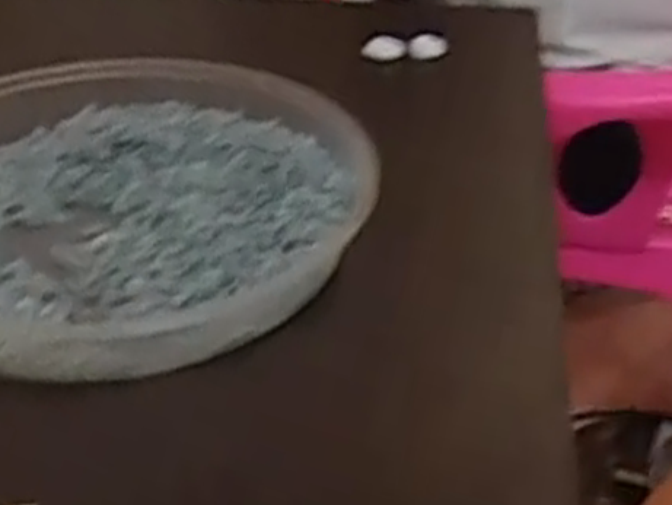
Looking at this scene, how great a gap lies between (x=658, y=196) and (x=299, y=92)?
63.7 centimetres

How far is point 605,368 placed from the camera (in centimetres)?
167.5

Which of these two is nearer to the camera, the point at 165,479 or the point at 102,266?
the point at 165,479

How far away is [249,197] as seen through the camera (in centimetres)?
53.7

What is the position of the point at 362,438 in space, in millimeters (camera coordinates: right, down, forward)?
(10, 73, 451)

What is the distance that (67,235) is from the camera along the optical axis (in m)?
0.532

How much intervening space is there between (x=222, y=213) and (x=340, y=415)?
12.4cm

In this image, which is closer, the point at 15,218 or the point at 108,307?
the point at 108,307

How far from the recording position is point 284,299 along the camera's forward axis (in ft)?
1.516

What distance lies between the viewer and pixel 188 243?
1.679 feet

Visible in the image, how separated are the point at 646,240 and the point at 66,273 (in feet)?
2.531

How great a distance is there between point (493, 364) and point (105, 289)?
0.550ft

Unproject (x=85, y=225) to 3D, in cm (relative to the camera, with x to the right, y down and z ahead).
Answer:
(-11.5, -1.2, 53.9)

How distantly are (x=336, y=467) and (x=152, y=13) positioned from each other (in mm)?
427

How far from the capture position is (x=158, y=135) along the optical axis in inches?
23.40

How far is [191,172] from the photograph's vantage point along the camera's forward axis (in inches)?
22.04

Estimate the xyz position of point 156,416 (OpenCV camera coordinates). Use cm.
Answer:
(-6.9, 6.3, 44.8)

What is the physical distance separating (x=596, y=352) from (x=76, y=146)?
120.3cm

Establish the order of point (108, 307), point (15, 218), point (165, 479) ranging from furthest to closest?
point (15, 218)
point (108, 307)
point (165, 479)

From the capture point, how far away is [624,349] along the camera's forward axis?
5.431 ft

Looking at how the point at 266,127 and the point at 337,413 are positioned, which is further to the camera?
the point at 266,127

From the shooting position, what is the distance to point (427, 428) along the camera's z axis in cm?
45.6

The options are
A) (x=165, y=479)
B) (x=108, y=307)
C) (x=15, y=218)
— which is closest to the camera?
(x=165, y=479)
